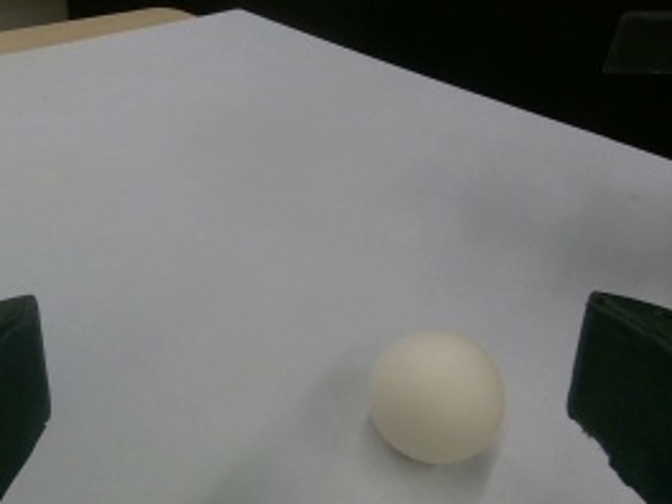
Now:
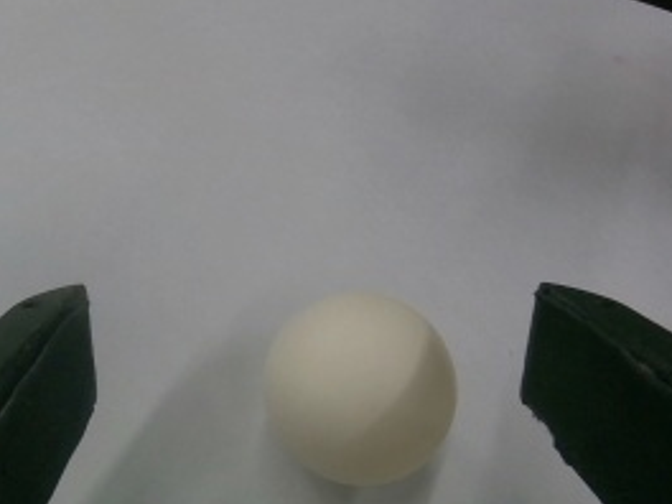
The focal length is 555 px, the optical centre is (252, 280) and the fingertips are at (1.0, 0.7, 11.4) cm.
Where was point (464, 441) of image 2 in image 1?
[509, 452]
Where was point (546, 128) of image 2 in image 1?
[575, 245]
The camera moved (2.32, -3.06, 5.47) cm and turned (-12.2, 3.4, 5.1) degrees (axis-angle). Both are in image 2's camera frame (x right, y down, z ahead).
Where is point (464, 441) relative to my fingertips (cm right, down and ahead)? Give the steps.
Match in image 1: (509, 452)
Lens distortion: small
Corrected for the turn = (509, 452) rotated by (12.2, -3.4, -5.1) degrees = (470, 306)
Parallax in y = 306 - 441 = -135 px
Pixels from centre = 306 - 280 = 26 px
Depth = (focal length × move down - pixels from centre × move ahead) / parallax = (555 × (-3.06) - 26 × 5.47) / (-135) = (-1698.3 - 142.22) / (-135) = -1840.52 / (-135) = 13.6 cm
Right of the camera = (x - centre x) × depth / focal length = (464 - 252) × 13.6 / 555 = 5.2 cm
Down from the camera = (y - centre y) × depth / focal length = (441 - 280) × 13.6 / 555 = 3.9 cm
Offset = (right, down, depth) - fingertips = (5.2, 3.9, 13.6) - (1.0, 0.7, 11.4) = (4.2, 3.2, 2.2) cm
Would closing now pinch that exact spot? no
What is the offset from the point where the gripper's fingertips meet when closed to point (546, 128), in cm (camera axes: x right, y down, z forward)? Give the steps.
Match in image 1: (575, 245)
Lens distortion: small
Corrected for the turn = (575, 245) rotated by (12.2, -3.4, -5.1) degrees = (535, 98)
Parallax in y = 98 - 128 = -30 px
Pixels from centre = 98 - 280 = -182 px
Depth = (focal length × move down - pixels from centre × move ahead) / parallax = (555 × (-3.06) - (-182) × 5.47) / (-30) = (-1698.3 - (-995.54)) / (-30) = -702.76 / (-30) = 23.4 cm
Right of the camera = (x - centre x) × depth / focal length = (546 - 252) × 23.4 / 555 = 12.4 cm
Down from the camera = (y - centre y) × depth / focal length = (128 - 280) × 23.4 / 555 = -6.4 cm
Offset = (right, down, depth) - fingertips = (12.4, -6.4, 23.4) - (1.0, 0.7, 11.4) = (11.4, -7.1, 12.0) cm
Would closing now pinch that exact spot? no
